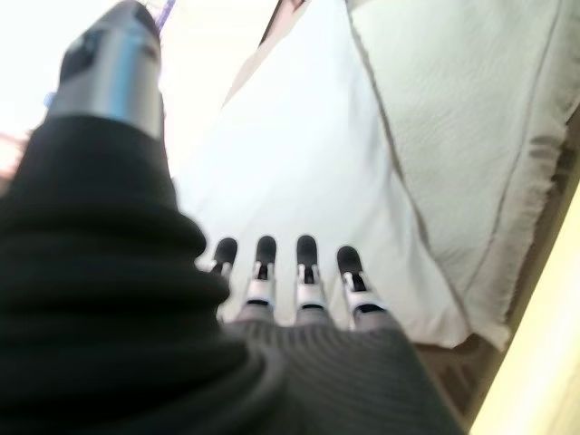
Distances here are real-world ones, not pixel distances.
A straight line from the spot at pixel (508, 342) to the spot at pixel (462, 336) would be 12.2 centimetres long.
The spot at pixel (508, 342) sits 44.3 centimetres from the camera.
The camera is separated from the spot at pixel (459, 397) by 44.5 centimetres.
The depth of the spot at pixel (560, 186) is 41.8 centimetres.
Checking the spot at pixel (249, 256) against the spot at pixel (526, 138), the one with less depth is the spot at pixel (526, 138).
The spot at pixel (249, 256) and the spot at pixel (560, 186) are 54.4 centimetres apart.
